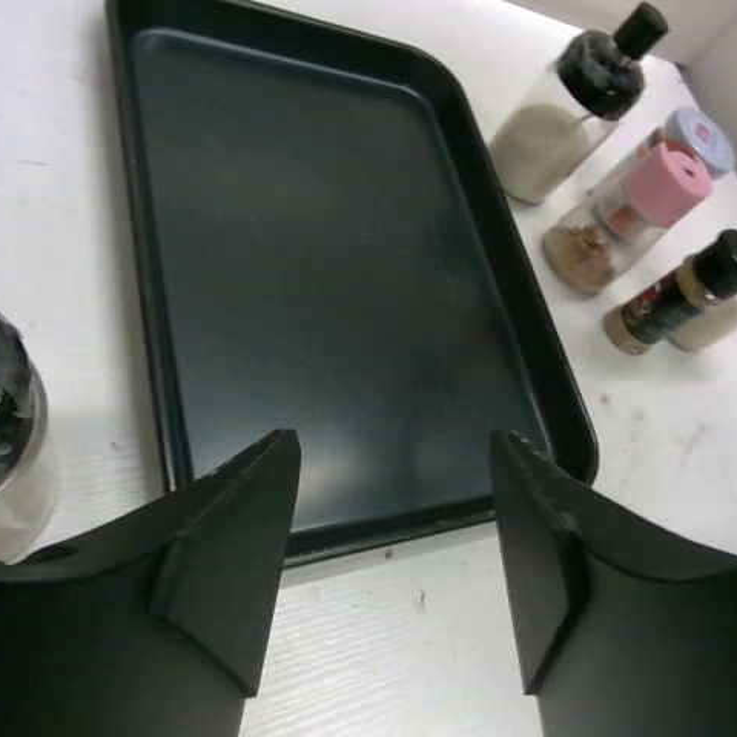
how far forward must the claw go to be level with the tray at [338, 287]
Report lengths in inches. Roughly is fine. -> About 7in
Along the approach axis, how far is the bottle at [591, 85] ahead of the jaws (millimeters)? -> About 299mm
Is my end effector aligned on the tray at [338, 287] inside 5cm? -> No
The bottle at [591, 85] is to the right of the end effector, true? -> Yes
